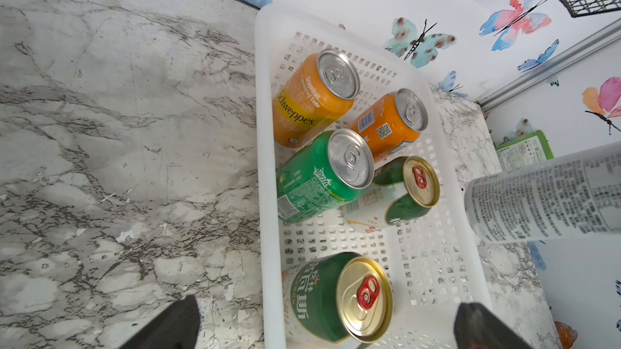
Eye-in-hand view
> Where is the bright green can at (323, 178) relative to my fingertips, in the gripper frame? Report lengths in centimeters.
Move the gripper 0.2 centimeters left, 3.2 centimeters down and 13.7 centimeters forward.
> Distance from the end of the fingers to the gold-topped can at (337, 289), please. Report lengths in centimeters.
approx 9.7 centimeters
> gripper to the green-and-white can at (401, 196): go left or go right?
My answer: right.
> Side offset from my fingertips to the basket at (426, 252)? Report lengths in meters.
Approximately 0.127 meters right.
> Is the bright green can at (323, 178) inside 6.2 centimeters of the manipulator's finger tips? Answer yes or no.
no
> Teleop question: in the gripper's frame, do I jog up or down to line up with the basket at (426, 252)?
In the gripper frame, the vertical direction toward the basket at (426, 252) is down.
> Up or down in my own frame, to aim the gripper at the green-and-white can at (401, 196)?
Go down.
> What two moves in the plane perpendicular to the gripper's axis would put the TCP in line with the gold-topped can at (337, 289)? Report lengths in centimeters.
The sideways and vertical offset from the gripper's axis to the gold-topped can at (337, 289) is 0.7 centimeters right and 7.0 centimeters down.
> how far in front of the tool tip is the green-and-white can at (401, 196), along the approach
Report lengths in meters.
I'd say 0.168 meters.
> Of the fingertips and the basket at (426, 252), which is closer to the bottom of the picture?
The fingertips are nearer the bottom of the picture than the basket at (426, 252).
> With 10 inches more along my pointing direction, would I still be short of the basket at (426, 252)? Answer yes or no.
no
